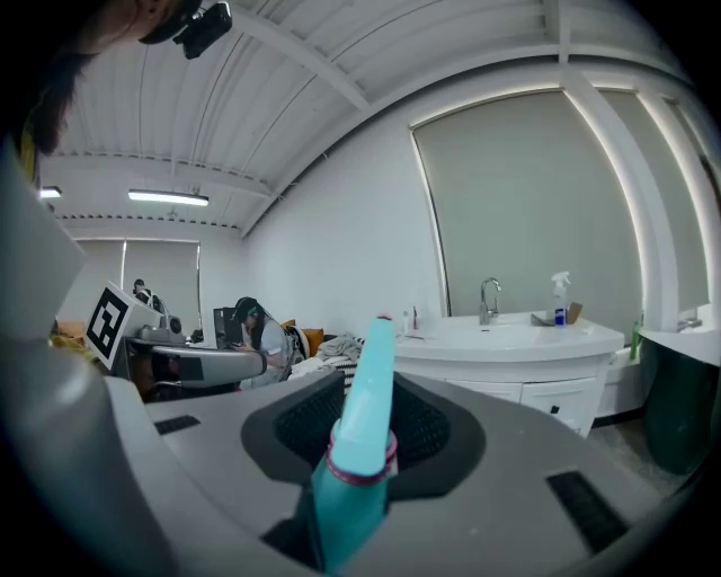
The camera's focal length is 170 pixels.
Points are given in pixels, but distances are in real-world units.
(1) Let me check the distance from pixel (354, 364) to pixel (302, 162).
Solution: Just about 237.9 cm.
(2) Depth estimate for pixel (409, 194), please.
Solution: 118.2 cm or so.
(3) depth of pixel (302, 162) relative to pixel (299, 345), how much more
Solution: Approximately 35.7 cm.
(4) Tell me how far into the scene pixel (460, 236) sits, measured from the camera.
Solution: Close to 112.0 cm.
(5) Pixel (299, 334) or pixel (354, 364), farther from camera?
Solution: Farther: pixel (299, 334)
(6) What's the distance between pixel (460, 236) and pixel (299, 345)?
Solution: 163.5 cm
